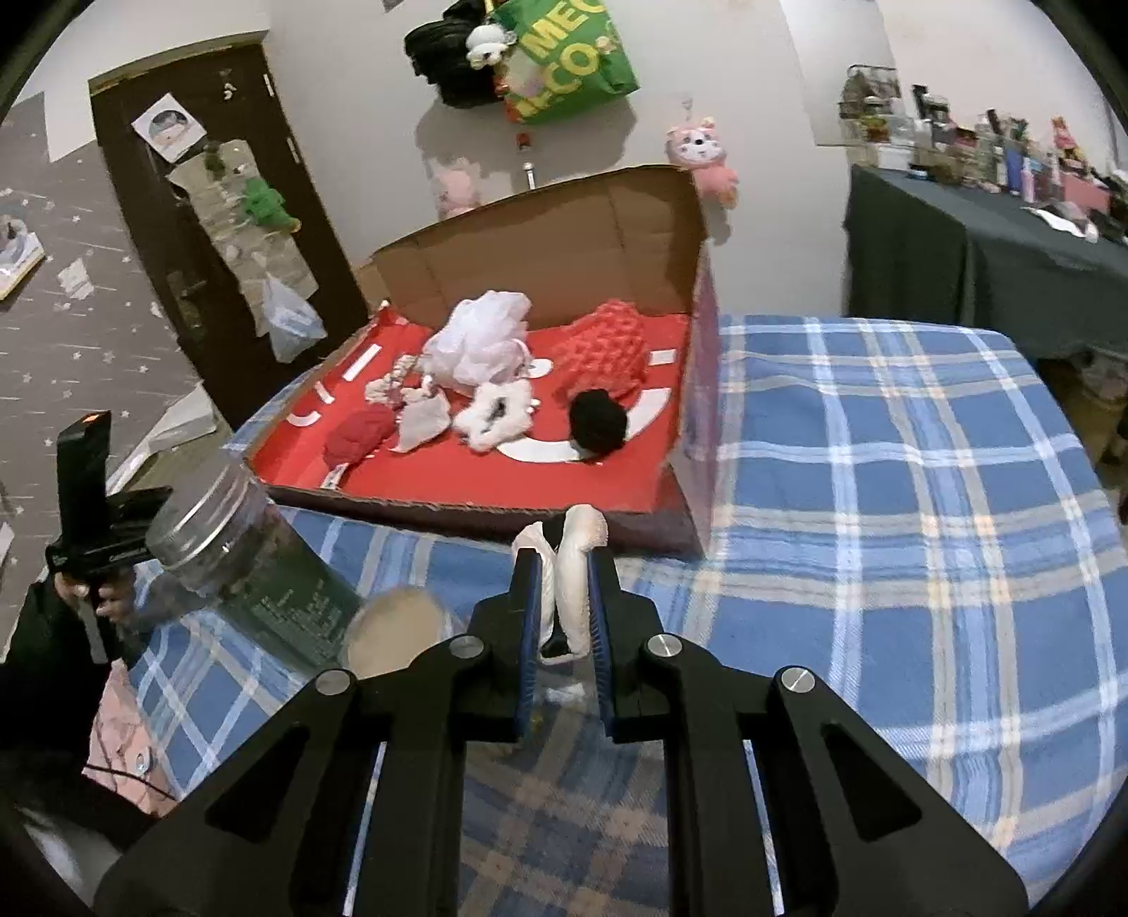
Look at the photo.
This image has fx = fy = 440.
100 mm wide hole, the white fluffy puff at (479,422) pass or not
Yes
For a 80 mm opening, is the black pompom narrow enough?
Yes
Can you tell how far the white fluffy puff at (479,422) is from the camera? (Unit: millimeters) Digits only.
309
